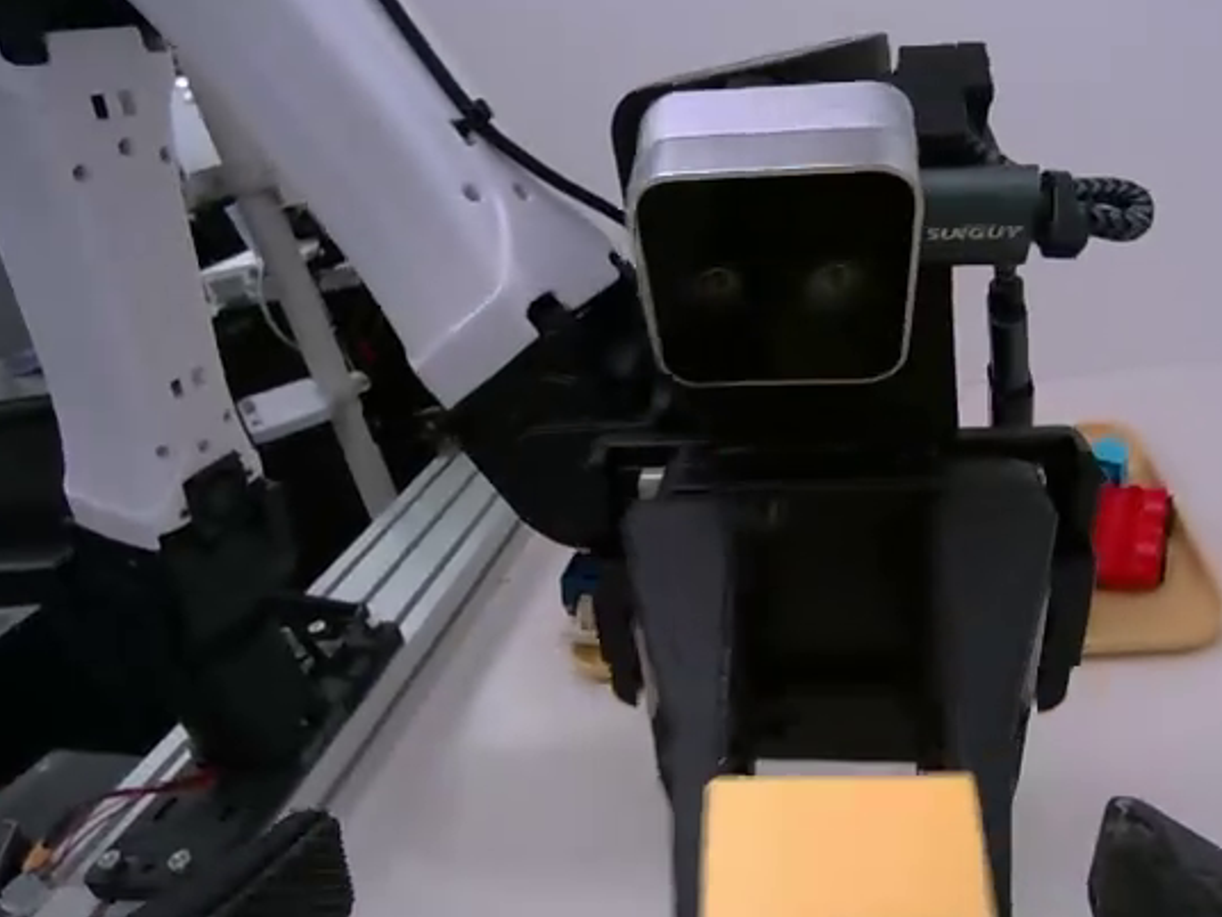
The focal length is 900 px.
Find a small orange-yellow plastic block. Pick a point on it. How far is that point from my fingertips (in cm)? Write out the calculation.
Where the fingertips would meet: pixel (718, 858), depth ~ 9.5 cm
Small orange-yellow plastic block: pixel (849, 886), depth ~ 9.9 cm
Forward = object depth - fingertip depth = 9.9 - 9.5 = 0.4 cm
Right of the fingertips ~ 1.5 cm
Down from the fingertips ~ 0.5 cm
Straight-line distance = sqrt(forward**2 + right**2 + down**2) = sqrt(0.4**2 + 1.5**2 + 0.5**2) = 1.6 cm
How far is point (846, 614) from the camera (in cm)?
17.8
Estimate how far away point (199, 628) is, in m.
0.409
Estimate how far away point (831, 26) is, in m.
0.681
